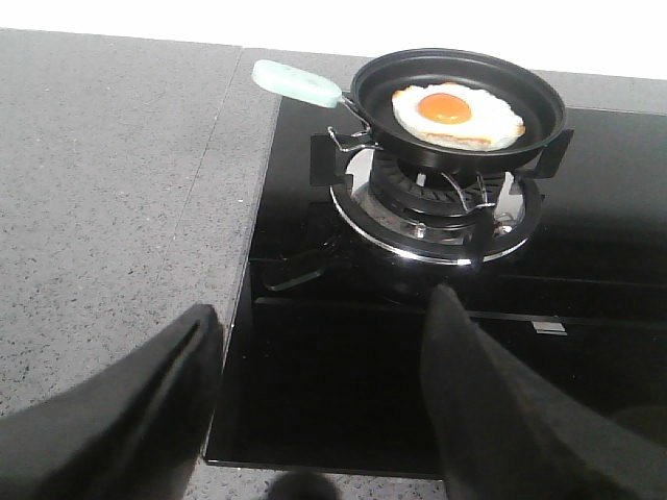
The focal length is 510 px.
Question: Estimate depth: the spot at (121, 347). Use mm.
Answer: Approximately 323 mm.

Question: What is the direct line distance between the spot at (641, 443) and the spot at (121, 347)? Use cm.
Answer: Approximately 31.1 cm.

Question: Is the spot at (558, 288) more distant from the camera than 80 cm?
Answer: No.

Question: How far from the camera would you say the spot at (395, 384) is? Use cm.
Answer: Approximately 31.1 cm.

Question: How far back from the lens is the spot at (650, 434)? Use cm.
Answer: Approximately 29.8 cm.

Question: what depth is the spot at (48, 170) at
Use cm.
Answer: Approximately 44.5 cm.

